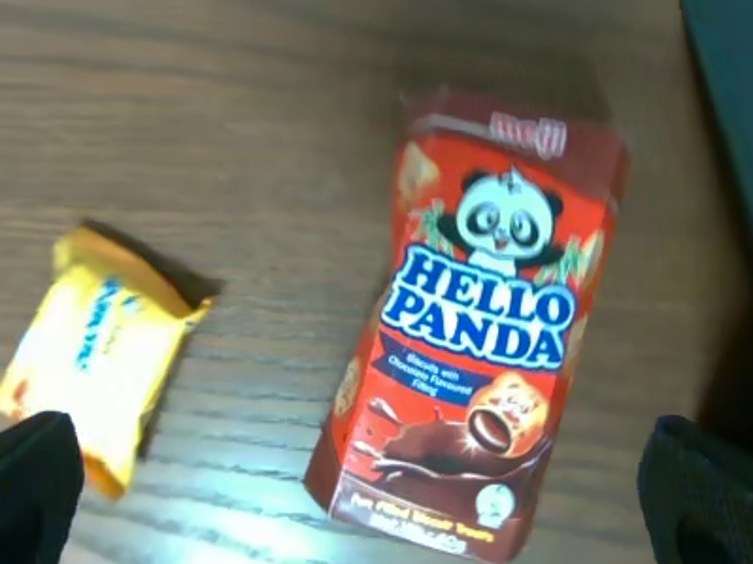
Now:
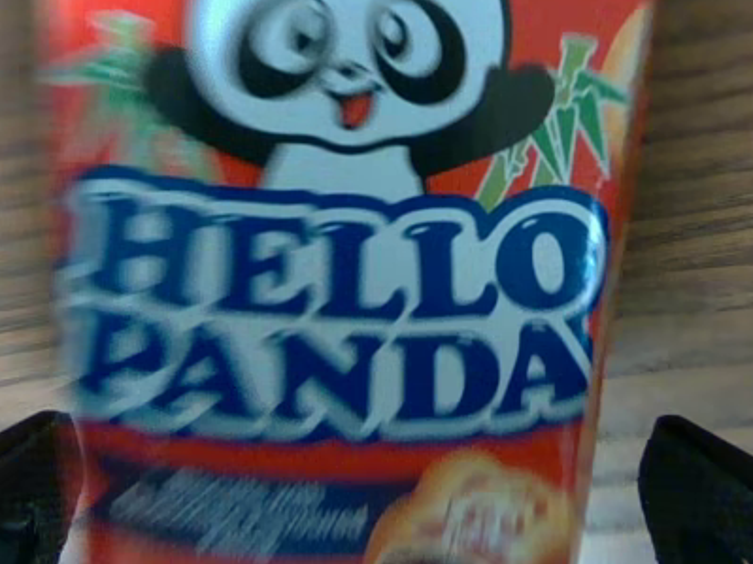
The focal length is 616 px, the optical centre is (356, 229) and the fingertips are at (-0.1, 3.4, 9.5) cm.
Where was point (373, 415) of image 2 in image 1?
[484, 349]
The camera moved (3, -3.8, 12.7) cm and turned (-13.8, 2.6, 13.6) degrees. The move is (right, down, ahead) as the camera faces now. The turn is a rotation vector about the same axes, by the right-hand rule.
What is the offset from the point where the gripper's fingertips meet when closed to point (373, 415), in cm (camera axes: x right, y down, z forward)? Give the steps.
In image 1: (484, 349)
Lens distortion: small
Corrected for the turn = (484, 349) rotated by (13.8, -2.6, -13.6) degrees = (461, 171)
Shift in y = 171 - 415 = -244 px
Pixels from centre = 171 - 229 = -58 px
Depth = (focal length × move down - pixels from centre × move ahead) / shift = (616 × (-3.8) - (-58) × 12.7) / (-244) = (-2340.8 - (-736.6)) / (-244) = -1604.2 / (-244) = 6.6 cm
Right of the camera = (x - centre x) × depth / focal length = (373 - 356) × 6.6 / 616 = 0.2 cm
Down from the camera = (y - centre y) × depth / focal length = (415 - 229) × 6.6 / 616 = 2.0 cm
From the fingertips = (right, down, depth) - fingertips = (0.2, 2.0, 6.6) - (-0.1, 3.4, 9.5) = (0.3, -1.4, -2.9) cm
Would the fingertips close on that exact spot? no
